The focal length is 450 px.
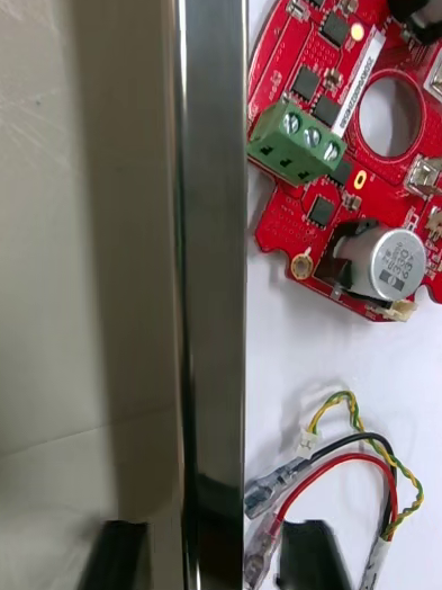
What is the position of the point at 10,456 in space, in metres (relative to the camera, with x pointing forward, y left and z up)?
(0.090, 0.044, -0.034)

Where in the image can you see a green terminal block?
(294,145)

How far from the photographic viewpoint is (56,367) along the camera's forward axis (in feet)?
0.299

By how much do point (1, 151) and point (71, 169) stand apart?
12 millimetres

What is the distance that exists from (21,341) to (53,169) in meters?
0.034

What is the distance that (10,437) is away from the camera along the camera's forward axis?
0.089 meters

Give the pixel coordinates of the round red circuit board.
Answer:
(327,94)

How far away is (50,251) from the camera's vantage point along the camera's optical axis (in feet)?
0.282

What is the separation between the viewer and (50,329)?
89 mm

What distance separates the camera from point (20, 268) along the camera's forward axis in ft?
0.276

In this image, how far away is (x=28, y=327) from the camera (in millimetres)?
87

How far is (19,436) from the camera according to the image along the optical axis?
0.295 ft

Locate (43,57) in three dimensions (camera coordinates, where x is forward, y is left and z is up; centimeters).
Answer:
(8.0, 3.1, 4.2)

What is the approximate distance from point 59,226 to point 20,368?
0.096 feet

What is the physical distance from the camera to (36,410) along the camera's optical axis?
0.297 feet
